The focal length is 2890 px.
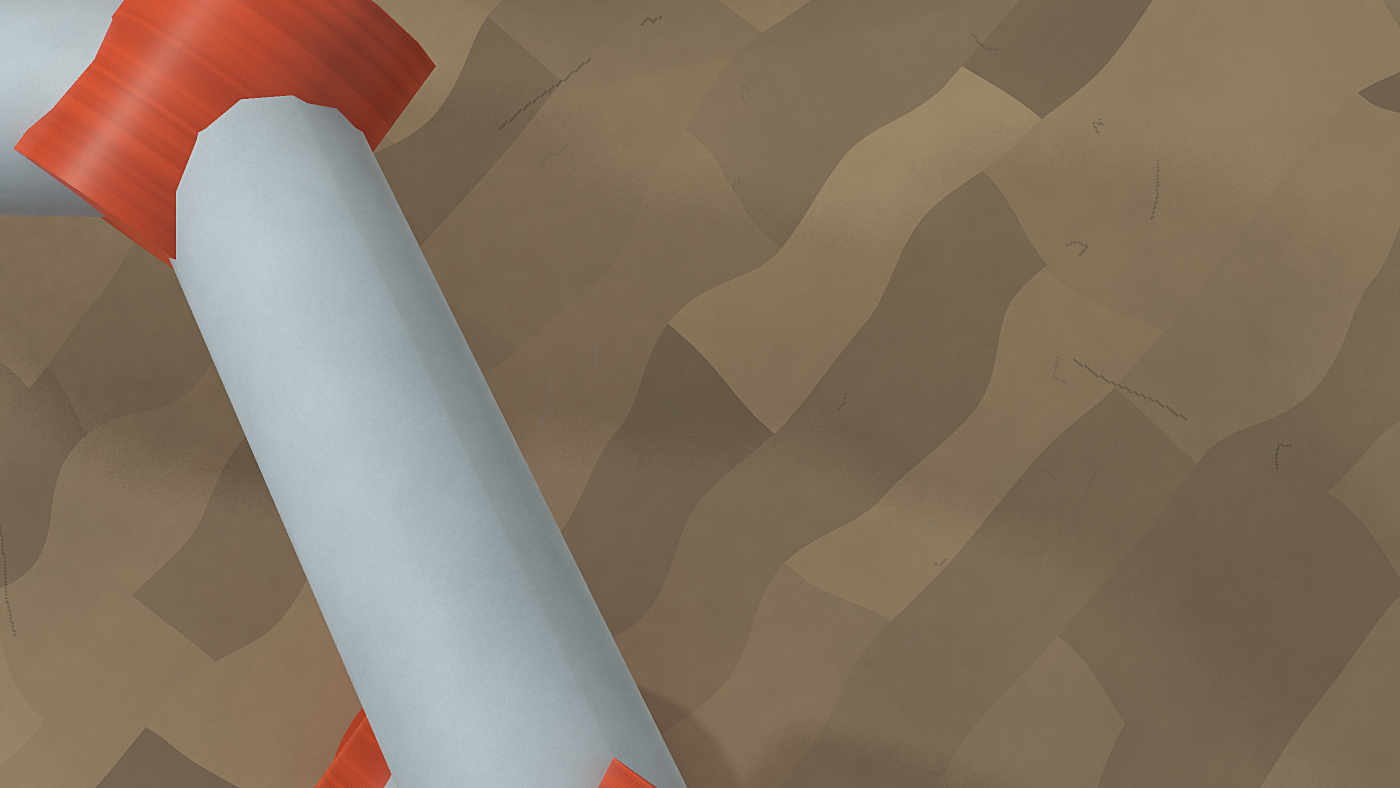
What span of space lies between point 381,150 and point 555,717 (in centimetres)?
37.5

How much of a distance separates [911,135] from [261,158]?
0.31 meters

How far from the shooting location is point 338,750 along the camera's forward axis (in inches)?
35.19

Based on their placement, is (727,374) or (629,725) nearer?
(629,725)

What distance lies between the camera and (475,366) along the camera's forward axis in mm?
690

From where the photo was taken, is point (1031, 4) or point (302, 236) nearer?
point (302, 236)

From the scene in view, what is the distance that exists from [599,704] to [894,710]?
1.041ft

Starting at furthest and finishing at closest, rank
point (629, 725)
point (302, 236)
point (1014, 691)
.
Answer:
point (1014, 691) → point (302, 236) → point (629, 725)

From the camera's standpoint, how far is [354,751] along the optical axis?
2.617 ft

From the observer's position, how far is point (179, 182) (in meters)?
0.71

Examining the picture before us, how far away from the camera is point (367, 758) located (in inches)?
31.16

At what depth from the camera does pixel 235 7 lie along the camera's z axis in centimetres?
71.3

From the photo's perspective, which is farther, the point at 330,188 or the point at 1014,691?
the point at 1014,691

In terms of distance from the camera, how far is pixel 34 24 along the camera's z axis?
2.413ft

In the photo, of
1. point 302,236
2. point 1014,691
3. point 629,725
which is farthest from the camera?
point 1014,691

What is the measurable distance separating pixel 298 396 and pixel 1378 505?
410 millimetres

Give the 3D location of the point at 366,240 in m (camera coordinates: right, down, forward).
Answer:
(-0.080, -0.037, 0.691)

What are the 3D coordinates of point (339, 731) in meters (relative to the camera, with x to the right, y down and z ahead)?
(-0.115, 0.108, 0.926)

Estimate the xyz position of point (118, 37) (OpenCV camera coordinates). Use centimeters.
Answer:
(-14.5, -8.9, 72.3)

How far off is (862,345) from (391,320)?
293mm

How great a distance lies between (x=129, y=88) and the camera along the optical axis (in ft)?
2.34

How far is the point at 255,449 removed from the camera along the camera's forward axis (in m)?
0.68

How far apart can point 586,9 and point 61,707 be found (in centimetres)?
28.4
